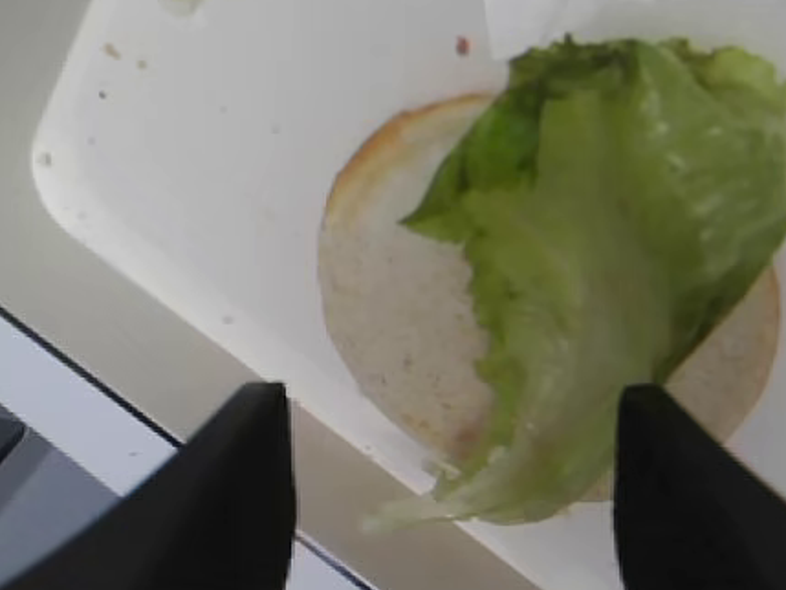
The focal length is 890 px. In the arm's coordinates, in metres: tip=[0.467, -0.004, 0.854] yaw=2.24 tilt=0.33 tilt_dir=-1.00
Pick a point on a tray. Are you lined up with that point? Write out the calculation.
Tray: at (66, 193)
Spot straight below the gripper: (541, 299)
Gap right in the image ≈ -0.125 m
Gap up in the image ≈ -0.002 m
Image right, in the arm's axes = (cos(yaw), sin(yaw)) = (cos(2.24), sin(2.24)) = (-0.620, 0.784)
Image up, in the arm's axes = (-sin(yaw), cos(yaw)) = (-0.784, -0.620)
Move = gap right × image right + gap up × image up = -0.125 × (-0.620, 0.784) + (-0.002) × (-0.784, -0.620) = (0.079, -0.097) m
Target = tip + move = (0.467, -0.004) + (0.079, -0.097) = (0.546, -0.101) m
Distance to move = √(0.079² + (-0.097)²) = 0.125 m
Lined up (within 0.02 m)? 0.125 ≥ 0.02, so no
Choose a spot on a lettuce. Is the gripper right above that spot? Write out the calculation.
Lettuce: at (623, 237)
Spot straight below the gripper: (541, 299)
Gap right in the image ≈ 0.015 m
Gap up in the image ≈ 0.016 m
Image right, in the arm's axes = (cos(yaw), sin(yaw)) = (cos(2.24), sin(2.24)) = (-0.620, 0.784)
Image up, in the arm's axes = (-sin(yaw), cos(yaw)) = (-0.784, -0.620)
Move = gap right × image right + gap up × image up = 0.015 × (-0.620, 0.784) + 0.016 × (-0.784, -0.620) = (-0.022, 0.002) m
Target = tip + move = (0.467, -0.004) + (-0.022, 0.002) = (0.445, -0.002) m
Distance to move = √((-0.022)² + 0.002²) = 0.022 m
Lined up (within 0.02 m)? 0.022 ≥ 0.02, so no
